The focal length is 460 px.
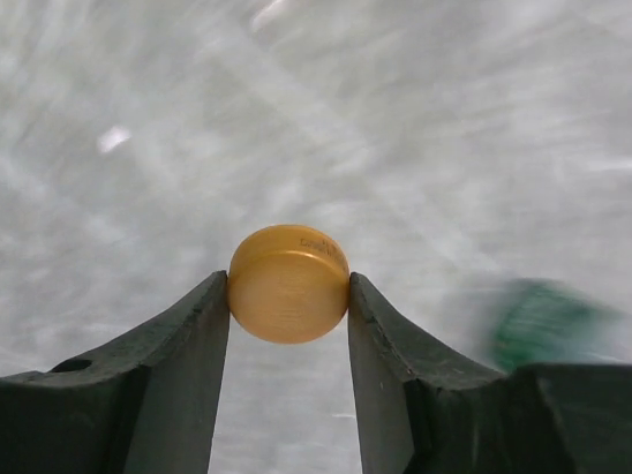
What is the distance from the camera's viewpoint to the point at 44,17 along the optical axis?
20.9 cm

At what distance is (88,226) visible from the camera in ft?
0.822

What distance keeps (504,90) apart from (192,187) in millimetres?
204

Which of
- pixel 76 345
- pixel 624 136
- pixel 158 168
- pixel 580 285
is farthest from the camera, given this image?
pixel 580 285

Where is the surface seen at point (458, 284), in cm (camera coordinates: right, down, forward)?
(10.5, 3.5, 33.8)

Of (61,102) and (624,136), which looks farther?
(624,136)

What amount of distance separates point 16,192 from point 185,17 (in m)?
0.127

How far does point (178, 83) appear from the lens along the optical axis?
0.773 feet

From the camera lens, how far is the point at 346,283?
0.459 feet

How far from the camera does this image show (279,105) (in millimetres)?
254

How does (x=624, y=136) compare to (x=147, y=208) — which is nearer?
(x=147, y=208)

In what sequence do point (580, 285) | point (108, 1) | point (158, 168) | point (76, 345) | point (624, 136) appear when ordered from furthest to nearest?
point (580, 285), point (624, 136), point (76, 345), point (158, 168), point (108, 1)

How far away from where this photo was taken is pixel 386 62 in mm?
261

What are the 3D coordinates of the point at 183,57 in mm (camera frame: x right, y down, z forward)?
(-69, -94, 231)

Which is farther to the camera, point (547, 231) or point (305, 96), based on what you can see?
point (547, 231)

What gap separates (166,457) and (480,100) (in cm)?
27.3

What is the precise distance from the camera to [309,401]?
342mm

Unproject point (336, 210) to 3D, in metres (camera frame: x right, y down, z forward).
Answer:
(0.013, -0.017, 0.288)

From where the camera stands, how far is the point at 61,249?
251 millimetres

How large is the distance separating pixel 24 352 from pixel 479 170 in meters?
0.309

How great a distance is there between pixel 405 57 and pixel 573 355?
19.7 centimetres

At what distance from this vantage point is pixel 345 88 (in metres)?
0.260

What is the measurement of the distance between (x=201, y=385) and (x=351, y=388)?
25.8cm
